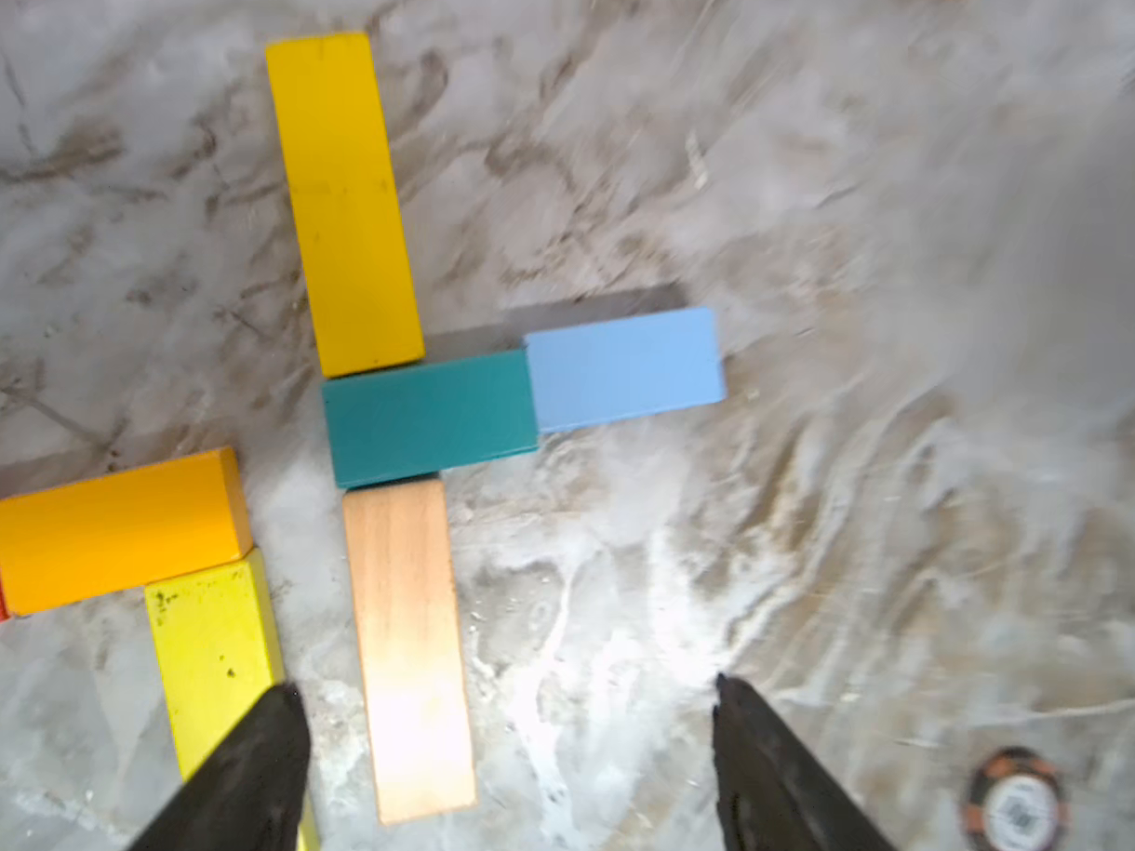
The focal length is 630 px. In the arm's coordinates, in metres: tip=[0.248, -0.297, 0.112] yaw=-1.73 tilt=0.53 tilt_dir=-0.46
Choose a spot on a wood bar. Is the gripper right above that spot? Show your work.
Wood bar: at (411, 646)
Where the gripper would land: (458, 556)
Gap right in the picture ≈ -0.013 m
Gap up in the picture ≈ -0.023 m
Picture right, in the arm's axes = (cos(yaw), sin(yaw)) = (cos(-1.73), sin(-1.73)) = (-0.159, -0.987)
Picture up, in the arm's axes = (-sin(yaw), cos(yaw)) = (0.987, -0.159)
Move = gap right × picture right + gap up × picture up = -0.013 × (-0.159, -0.987) + (-0.023) × (0.987, -0.159) = (-0.021, 0.016) m
New position = tip + move = (0.248, -0.297) + (-0.021, 0.016) = (0.227, -0.281) m
Distance to move = √((-0.021)² + 0.016²) = 0.026 m
Lined up (within 0.02 m)? 0.026 ≥ 0.02, so no
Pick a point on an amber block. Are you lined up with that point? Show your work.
Amber block: at (121, 531)
Where the gripper would land: (458, 556)
Gap right in the picture ≈ -0.091 m
Gap up in the picture ≈ 0.011 m
Picture right, in the arm's axes = (cos(yaw), sin(yaw)) = (cos(-1.73), sin(-1.73)) = (-0.159, -0.987)
Picture up, in the arm's axes = (-sin(yaw), cos(yaw)) = (0.987, -0.159)
Move = gap right × picture right + gap up × picture up = -0.091 × (-0.159, -0.987) + 0.011 × (0.987, -0.159) = (0.025, 0.088) m
New position = tip + move = (0.248, -0.297) + (0.025, 0.088) = (0.273, -0.209) m
Distance to move = √(0.025² + 0.088²) = 0.091 m
Lined up (within 0.02 m)? 0.091 ≥ 0.02, so no
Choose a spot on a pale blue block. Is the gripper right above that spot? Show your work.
Pale blue block: at (622, 366)
Where the gripper would land: (458, 556)
Gap right in the picture ≈ 0.049 m
Gap up in the picture ≈ 0.051 m
Picture right, in the arm's axes = (cos(yaw), sin(yaw)) = (cos(-1.73), sin(-1.73)) = (-0.159, -0.987)
Picture up, in the arm's axes = (-sin(yaw), cos(yaw)) = (0.987, -0.159)
Move = gap right × picture right + gap up × picture up = 0.049 × (-0.159, -0.987) + 0.051 × (0.987, -0.159) = (0.043, -0.056) m
New position = tip + move = (0.248, -0.297) + (0.043, -0.056) = (0.291, -0.353) m
Distance to move = √(0.043² + (-0.056)²) = 0.071 m
Lined up (within 0.02 m)? 0.071 ≥ 0.02, so no
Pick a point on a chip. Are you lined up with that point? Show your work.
Chip: at (1014, 811)
Where the gripper would land: (458, 556)
Gap right in the picture ≈ 0.198 m
Gap up in the picture ≈ -0.095 m
Picture right, in the arm's axes = (cos(yaw), sin(yaw)) = (cos(-1.73), sin(-1.73)) = (-0.159, -0.987)
Picture up, in the arm's axes = (-sin(yaw), cos(yaw)) = (0.987, -0.159)
Move = gap right × picture right + gap up × picture up = 0.198 × (-0.159, -0.987) + (-0.095) × (0.987, -0.159) = (-0.125, -0.180) m
New position = tip + move = (0.248, -0.297) + (-0.125, -0.180) = (0.123, -0.477) m
Distance to move = √((-0.125)² + (-0.180)²) = 0.219 m
Lined up (within 0.02 m)? 0.219 ≥ 0.02, so no
